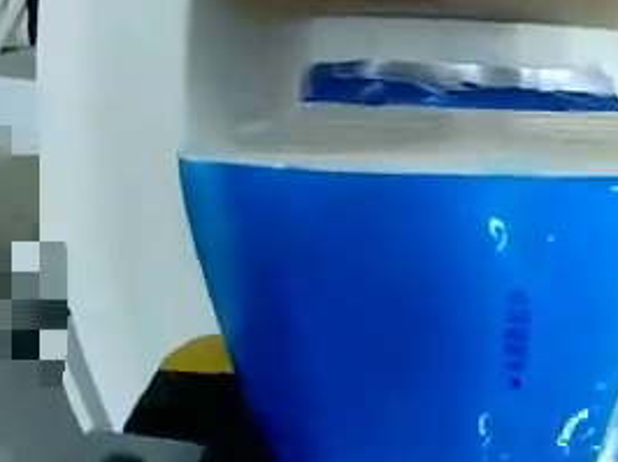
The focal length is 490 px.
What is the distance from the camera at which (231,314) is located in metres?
0.077

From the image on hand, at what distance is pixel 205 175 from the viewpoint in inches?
2.83

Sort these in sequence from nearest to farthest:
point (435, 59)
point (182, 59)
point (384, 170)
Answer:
point (384, 170), point (435, 59), point (182, 59)

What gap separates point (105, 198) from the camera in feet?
0.718

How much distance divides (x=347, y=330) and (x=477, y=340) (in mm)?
18

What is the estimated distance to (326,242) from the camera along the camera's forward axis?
6.6 cm

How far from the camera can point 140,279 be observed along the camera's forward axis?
0.229 metres

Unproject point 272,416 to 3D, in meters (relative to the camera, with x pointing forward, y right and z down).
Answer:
(0.080, -0.008, 0.031)

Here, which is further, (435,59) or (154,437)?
(435,59)

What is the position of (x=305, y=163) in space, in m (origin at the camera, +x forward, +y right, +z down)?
(0.065, 0.000, -0.009)

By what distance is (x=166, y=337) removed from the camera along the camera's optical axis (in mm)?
238

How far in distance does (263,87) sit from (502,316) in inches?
5.86

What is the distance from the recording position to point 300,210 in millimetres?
67

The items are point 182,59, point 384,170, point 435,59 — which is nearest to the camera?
point 384,170

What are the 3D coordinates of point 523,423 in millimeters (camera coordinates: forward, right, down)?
(62, 28, 29)

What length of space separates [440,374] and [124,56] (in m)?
0.187

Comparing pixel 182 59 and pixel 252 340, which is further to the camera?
pixel 182 59

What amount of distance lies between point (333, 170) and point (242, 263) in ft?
0.068

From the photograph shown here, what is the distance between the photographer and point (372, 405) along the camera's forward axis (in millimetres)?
70

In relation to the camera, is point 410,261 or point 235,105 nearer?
point 410,261

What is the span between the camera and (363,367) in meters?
0.069

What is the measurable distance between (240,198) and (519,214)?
3.8 cm
